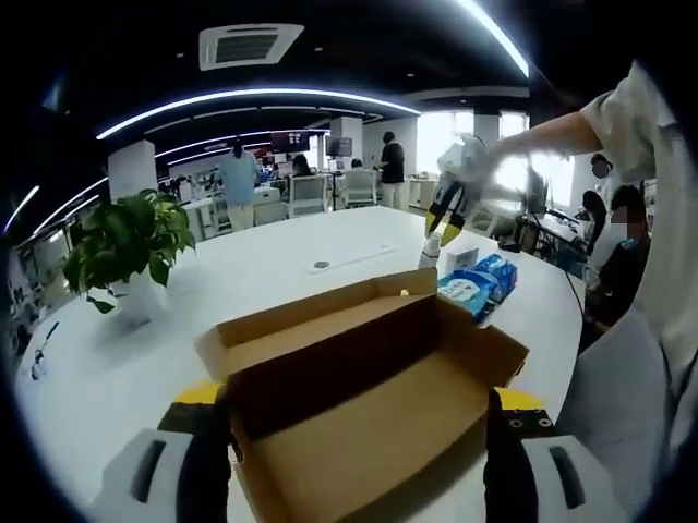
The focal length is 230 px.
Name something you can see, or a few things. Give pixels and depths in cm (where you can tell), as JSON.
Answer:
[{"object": "potted plant", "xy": [125, 240]}, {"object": "brown cardboard shoe box", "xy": [371, 436], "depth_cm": 21.2}, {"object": "wipes pack", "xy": [476, 286], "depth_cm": 41.0}, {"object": "small white carton", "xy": [458, 259], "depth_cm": 51.4}, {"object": "socket strip", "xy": [349, 259], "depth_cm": 62.3}]

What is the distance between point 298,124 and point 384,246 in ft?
21.024

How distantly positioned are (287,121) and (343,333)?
6750 millimetres

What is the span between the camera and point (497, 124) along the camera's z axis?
9.952 ft

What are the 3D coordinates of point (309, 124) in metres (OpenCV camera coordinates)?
(-1.431, -4.531, 5.276)

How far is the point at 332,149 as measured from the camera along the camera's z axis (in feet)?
10.457

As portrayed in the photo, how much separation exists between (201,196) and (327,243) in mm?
4893

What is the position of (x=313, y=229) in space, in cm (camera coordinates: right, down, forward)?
(-18.4, -21.9, 88.9)

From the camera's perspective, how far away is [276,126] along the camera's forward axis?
4834 millimetres

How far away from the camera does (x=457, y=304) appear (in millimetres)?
279

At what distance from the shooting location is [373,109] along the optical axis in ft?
14.466

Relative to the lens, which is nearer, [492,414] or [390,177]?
[492,414]

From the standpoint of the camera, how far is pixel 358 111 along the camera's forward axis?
14.980 feet

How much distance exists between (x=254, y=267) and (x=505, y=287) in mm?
640

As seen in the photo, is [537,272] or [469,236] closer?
[537,272]

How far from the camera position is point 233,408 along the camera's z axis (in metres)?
0.185

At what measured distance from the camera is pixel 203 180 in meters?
4.282

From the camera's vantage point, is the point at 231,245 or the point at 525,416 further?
the point at 231,245
